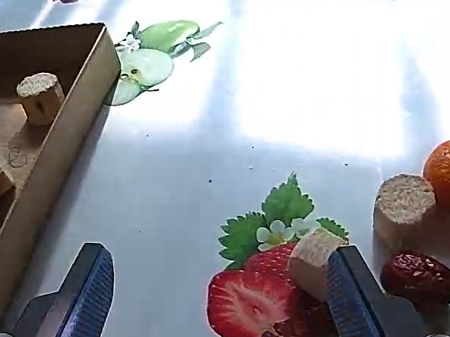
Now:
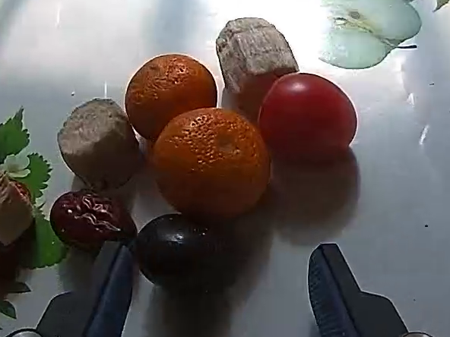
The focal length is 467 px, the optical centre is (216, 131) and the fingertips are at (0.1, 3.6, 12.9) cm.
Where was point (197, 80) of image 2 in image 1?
out of view
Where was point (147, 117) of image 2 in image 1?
out of view
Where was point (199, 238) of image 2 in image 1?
out of view
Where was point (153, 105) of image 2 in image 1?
out of view
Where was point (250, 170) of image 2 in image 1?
out of view
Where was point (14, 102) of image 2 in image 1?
[280, 168]
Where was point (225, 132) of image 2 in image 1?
out of view
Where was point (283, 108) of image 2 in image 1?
out of view
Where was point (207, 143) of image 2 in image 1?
out of view
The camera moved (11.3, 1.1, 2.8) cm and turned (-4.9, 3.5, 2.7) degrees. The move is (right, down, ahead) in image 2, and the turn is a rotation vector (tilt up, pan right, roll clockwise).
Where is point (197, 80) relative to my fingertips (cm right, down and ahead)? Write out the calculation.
In image 1: out of view, so can't triangulate
Depth by eye ≈ 15.6 cm
Right of the camera = (x - centre x) · depth / focal length = (197 - 216) · 15.6 / 467 = -0.6 cm
Down from the camera = (y - centre y) · depth / focal length = (80 - 131) · 15.6 / 467 = -1.7 cm
Offset = (right, down, depth) - fingertips = (-0.6, -1.7, 15.6) - (0.1, 3.6, 12.9) = (-0.7, -5.3, 2.7) cm
Between the fingers? no
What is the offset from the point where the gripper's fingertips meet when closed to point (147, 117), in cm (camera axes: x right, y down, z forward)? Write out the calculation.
In image 1: out of view, so can't triangulate
Depth by eye ≈ 15.7 cm
Right of the camera = (x - centre x) · depth / focal length = (147 - 216) · 15.7 / 467 = -2.3 cm
Down from the camera = (y - centre y) · depth / focal length = (117 - 131) · 15.7 / 467 = -0.5 cm
Offset = (right, down, depth) - fingertips = (-2.3, -0.5, 15.7) - (0.1, 3.6, 12.9) = (-2.4, -4.1, 2.8) cm
Between the fingers? no
